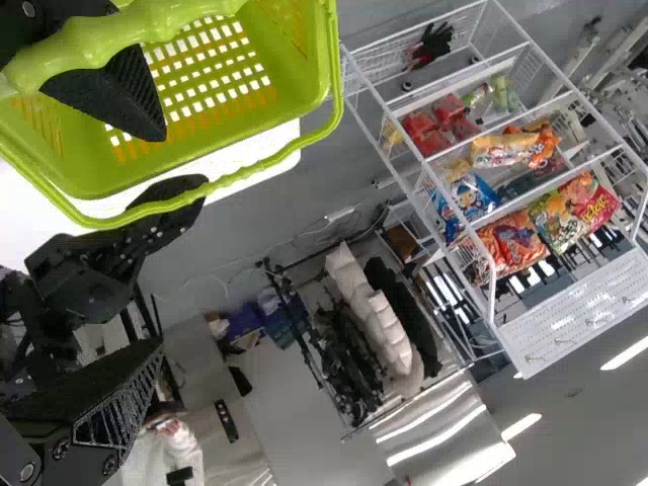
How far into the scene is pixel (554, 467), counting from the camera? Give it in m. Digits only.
3.78
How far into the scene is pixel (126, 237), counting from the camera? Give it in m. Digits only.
0.37
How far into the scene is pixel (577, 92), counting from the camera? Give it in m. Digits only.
1.49
